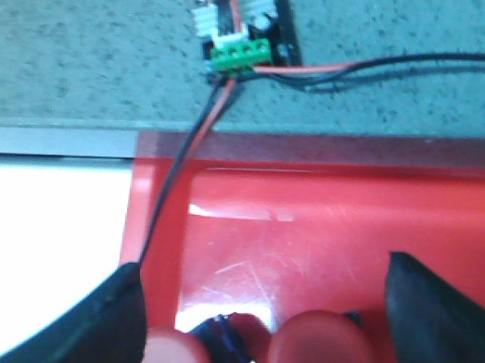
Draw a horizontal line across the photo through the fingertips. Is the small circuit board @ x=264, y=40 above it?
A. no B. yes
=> B
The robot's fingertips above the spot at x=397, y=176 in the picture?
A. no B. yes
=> A
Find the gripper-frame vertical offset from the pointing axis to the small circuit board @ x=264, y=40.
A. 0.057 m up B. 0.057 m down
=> A
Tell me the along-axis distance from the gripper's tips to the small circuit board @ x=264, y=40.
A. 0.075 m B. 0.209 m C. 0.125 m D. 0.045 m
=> A
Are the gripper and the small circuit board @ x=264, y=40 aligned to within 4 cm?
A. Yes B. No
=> B
